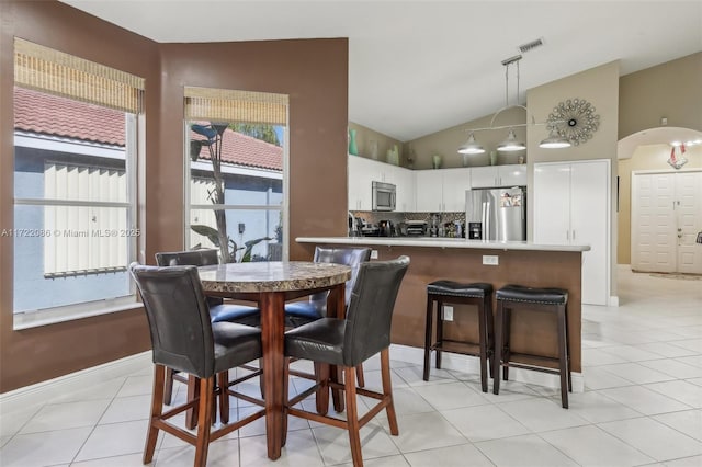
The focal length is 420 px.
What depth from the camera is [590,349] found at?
3.86 meters

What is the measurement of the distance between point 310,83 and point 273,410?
116 inches

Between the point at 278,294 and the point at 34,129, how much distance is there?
2.23m

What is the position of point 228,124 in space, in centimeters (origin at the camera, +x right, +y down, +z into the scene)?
(-115, -102, 391)

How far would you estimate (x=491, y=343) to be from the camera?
3104 mm

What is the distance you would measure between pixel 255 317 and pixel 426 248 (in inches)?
59.7

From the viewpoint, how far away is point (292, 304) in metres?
3.01

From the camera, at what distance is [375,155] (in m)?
6.95

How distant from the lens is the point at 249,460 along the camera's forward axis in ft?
6.73

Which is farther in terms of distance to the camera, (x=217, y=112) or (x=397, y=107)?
(x=397, y=107)

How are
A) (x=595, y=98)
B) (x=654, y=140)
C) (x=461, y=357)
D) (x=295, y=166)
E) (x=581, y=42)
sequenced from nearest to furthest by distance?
1. (x=461, y=357)
2. (x=295, y=166)
3. (x=581, y=42)
4. (x=595, y=98)
5. (x=654, y=140)

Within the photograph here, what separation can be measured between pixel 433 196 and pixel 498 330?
509 centimetres

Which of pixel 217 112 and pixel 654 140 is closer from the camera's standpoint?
pixel 217 112

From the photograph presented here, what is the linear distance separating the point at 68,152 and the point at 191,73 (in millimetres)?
1205

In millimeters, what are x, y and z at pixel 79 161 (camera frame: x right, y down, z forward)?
(-2066, -547, 3174)

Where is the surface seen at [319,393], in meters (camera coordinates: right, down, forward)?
(-0.18, 0.94, 2.46)

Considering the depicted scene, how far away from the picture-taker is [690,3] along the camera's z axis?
4340mm

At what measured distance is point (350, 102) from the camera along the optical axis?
583 centimetres

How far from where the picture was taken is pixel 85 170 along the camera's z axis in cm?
320

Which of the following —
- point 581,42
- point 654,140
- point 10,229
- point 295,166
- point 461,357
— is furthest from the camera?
point 654,140

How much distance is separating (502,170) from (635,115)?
197cm

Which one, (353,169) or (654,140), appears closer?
(353,169)

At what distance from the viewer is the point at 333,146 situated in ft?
13.0
